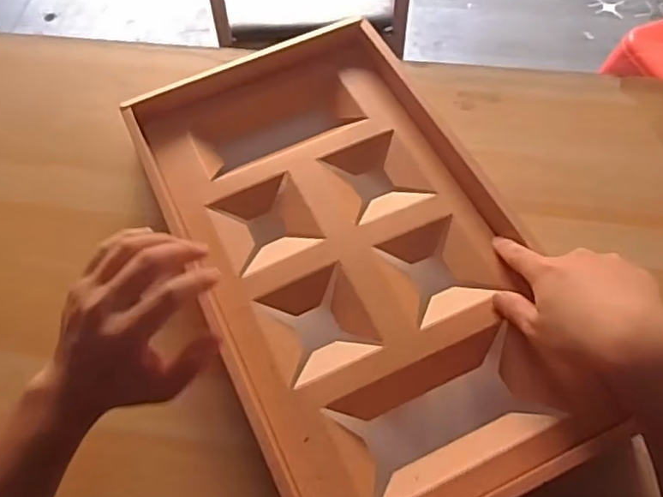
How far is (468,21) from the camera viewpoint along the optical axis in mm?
1838

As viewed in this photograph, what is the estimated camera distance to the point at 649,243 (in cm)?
62.4

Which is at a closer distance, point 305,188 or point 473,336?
point 473,336

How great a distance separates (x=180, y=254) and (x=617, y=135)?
486mm

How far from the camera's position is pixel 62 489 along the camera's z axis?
1.488ft

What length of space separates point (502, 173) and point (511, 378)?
26.1 cm

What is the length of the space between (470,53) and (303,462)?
5.090 ft

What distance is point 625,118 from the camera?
2.141 feet

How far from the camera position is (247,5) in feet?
4.43

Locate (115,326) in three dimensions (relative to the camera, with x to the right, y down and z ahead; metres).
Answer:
(-0.143, 0.052, 0.388)

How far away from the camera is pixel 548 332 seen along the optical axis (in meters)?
0.43

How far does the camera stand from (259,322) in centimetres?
50.6

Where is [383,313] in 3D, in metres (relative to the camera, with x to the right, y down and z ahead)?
(0.043, 0.054, 0.504)

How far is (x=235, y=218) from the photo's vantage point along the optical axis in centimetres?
57.0

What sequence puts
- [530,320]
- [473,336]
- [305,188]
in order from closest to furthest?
[530,320]
[473,336]
[305,188]

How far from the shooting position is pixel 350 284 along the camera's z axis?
51.5cm

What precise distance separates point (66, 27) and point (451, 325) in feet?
6.10

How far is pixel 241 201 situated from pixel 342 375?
0.655 feet

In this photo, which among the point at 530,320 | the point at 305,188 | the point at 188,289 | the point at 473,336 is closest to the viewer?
the point at 188,289

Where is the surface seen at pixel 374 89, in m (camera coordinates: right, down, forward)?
(0.045, -0.168, 0.634)

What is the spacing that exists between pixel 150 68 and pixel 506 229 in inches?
19.19

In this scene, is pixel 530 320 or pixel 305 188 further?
pixel 305 188

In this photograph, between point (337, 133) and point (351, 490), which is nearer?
point (351, 490)
